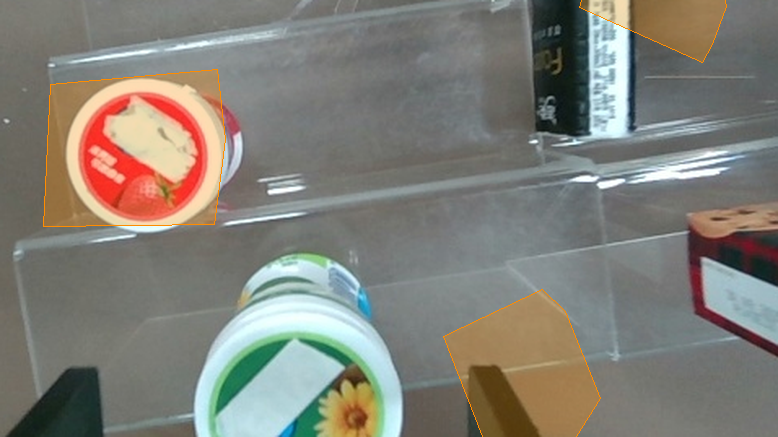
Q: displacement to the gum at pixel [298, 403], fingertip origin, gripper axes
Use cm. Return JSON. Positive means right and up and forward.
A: {"right_cm": 0.3, "up_cm": -1.0, "forward_cm": 0.4}
